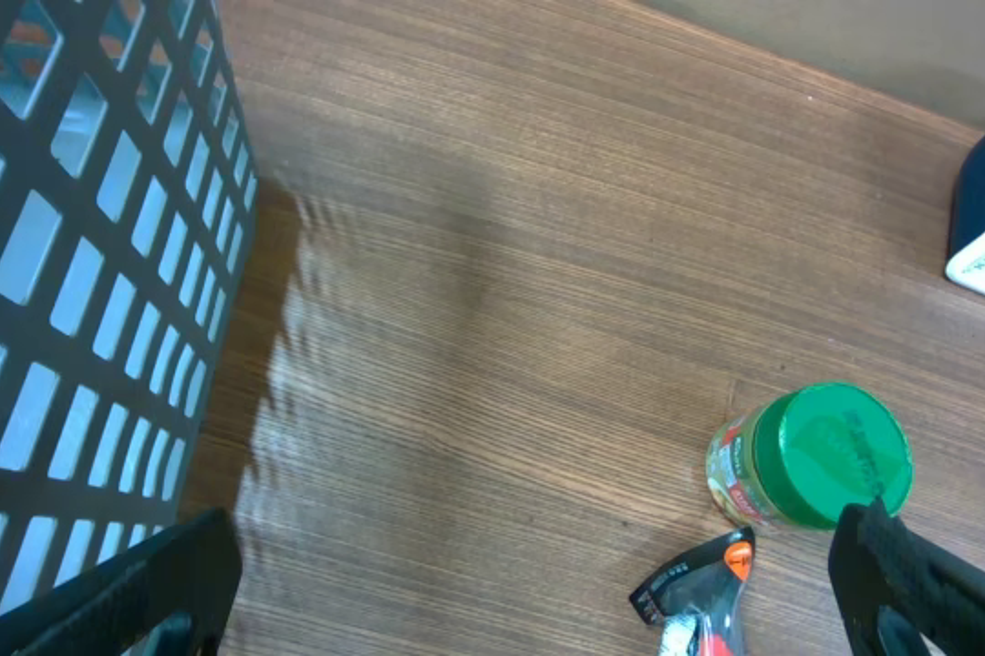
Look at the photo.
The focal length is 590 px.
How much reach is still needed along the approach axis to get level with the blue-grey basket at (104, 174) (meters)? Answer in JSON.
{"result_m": 0.100}
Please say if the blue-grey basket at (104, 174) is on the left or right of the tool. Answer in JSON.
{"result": "left"}
